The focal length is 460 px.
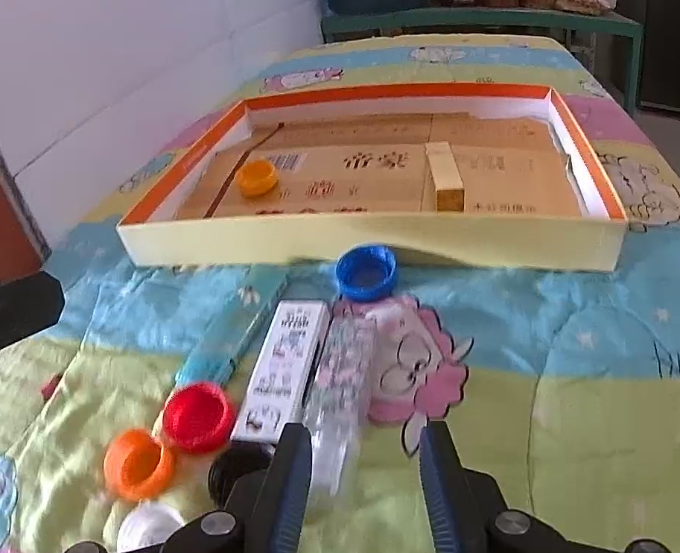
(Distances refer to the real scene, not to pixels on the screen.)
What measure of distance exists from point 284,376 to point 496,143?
0.257 meters

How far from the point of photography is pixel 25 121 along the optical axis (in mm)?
298

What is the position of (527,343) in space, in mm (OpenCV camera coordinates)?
(83, 29, 190)

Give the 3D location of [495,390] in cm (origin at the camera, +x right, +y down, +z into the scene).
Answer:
(6.4, 4.6, 17.5)

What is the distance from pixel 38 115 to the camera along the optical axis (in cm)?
31.1

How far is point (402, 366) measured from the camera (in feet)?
0.632

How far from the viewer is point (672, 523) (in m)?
0.113

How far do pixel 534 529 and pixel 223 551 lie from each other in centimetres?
5.6

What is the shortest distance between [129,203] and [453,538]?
37.7 centimetres

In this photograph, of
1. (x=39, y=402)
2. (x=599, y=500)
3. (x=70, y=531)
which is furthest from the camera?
(x=39, y=402)

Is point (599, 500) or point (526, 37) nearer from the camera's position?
point (599, 500)

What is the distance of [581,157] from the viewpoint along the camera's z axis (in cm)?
27.8

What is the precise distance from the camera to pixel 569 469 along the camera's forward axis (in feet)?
0.465

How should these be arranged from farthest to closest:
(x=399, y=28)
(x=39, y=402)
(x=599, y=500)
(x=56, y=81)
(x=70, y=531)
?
(x=399, y=28) > (x=56, y=81) > (x=39, y=402) > (x=70, y=531) > (x=599, y=500)

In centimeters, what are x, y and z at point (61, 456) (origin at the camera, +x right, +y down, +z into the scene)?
(-13.8, 8.4, 18.1)

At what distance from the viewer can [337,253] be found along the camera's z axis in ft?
0.814

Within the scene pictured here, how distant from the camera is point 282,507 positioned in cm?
8.2

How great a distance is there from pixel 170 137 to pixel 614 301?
19.14 inches

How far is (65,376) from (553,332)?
0.257 m

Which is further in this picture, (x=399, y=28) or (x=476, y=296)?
(x=399, y=28)

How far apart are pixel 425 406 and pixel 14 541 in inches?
7.98

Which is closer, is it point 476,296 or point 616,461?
point 616,461

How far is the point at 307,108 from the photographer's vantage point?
0.427 m
